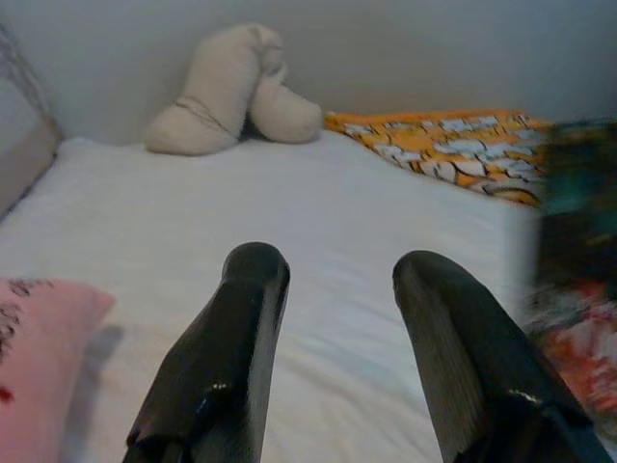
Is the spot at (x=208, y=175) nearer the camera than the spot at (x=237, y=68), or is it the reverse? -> spot at (x=208, y=175)
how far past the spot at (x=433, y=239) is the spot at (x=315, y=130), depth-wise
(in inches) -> 18.5
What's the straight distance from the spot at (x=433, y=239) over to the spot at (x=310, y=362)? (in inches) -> 12.5
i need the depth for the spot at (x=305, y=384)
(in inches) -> 13.6
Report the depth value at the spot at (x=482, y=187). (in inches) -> 30.4
